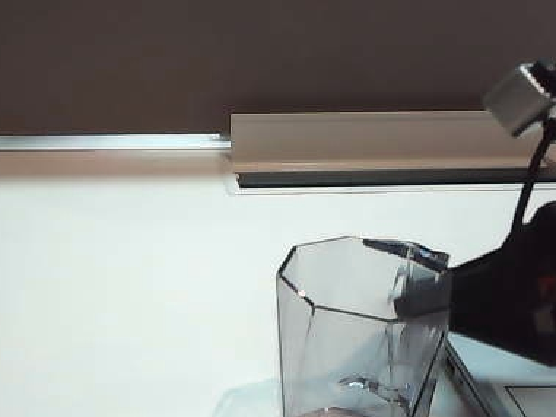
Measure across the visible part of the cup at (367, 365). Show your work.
Actual span ≈ 7.4 cm
Edges: (280, 365), (439, 365)
Span in pixels = 439 − 280 = 159 px
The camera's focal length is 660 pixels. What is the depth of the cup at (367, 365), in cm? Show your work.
Depth = focal length × actual span ÷ span in pixels = 660 × 7.4 ÷ 159 = 30.7 cm
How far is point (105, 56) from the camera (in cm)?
73.2
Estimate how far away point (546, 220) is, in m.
0.290
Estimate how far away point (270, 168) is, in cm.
74.5
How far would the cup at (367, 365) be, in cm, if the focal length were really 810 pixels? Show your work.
Depth = focal length × actual span ÷ span in pixels = 810 × 7.4 ÷ 159 = 37.7 cm
